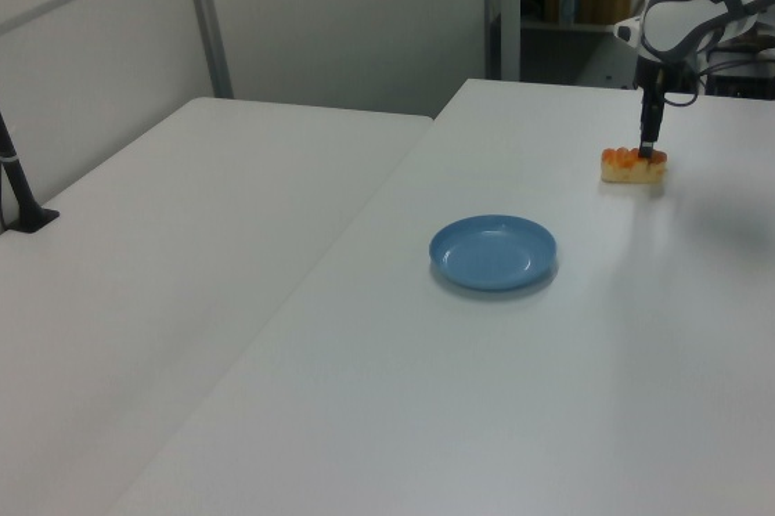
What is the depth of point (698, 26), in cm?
114.0
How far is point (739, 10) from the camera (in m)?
1.089
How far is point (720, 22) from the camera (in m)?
1.116
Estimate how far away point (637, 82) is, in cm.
137.9
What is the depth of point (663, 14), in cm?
116.5
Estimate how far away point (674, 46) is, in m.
1.175
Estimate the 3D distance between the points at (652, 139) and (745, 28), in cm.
22.4
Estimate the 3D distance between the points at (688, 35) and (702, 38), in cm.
1.9
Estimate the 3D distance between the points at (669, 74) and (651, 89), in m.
0.036
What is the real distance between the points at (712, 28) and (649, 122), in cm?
24.9
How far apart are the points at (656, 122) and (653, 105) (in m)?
0.027
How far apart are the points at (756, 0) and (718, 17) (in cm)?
5.5
